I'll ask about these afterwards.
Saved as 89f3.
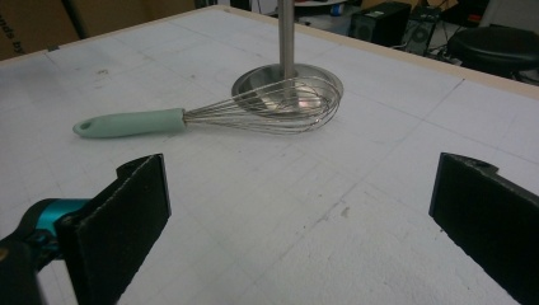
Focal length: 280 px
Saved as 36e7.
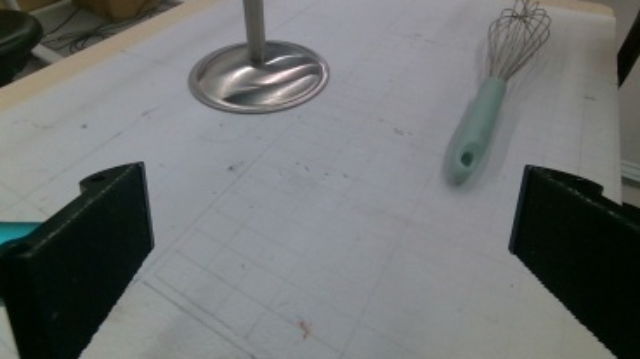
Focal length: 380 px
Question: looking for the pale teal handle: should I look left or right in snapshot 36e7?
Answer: Right.

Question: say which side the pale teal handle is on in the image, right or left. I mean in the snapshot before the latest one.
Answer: Left.

